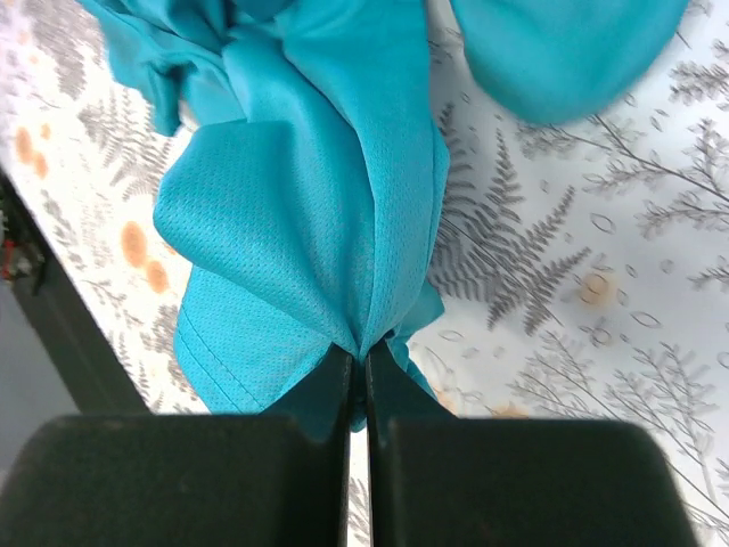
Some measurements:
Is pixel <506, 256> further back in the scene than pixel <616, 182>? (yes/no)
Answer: Yes
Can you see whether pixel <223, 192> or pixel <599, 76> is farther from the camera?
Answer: Pixel <599, 76>
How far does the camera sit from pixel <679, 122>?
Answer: About 6.8in
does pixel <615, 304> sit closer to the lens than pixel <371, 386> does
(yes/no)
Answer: No
